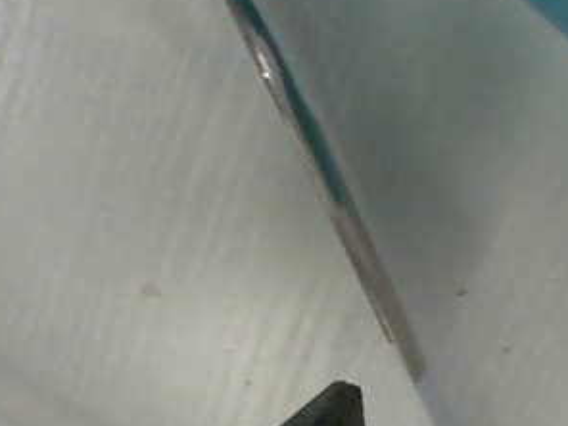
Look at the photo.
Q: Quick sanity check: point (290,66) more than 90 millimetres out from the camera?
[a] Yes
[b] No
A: a
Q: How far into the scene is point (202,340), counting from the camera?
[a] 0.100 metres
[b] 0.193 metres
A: b
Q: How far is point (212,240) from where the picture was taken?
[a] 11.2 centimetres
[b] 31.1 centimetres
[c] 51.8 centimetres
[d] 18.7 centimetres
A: d
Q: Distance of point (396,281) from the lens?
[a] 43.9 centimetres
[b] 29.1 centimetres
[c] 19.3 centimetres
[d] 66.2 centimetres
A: c
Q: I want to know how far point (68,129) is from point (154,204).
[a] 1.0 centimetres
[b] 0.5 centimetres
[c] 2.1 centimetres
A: c
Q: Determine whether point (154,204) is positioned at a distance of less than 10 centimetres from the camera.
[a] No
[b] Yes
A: a
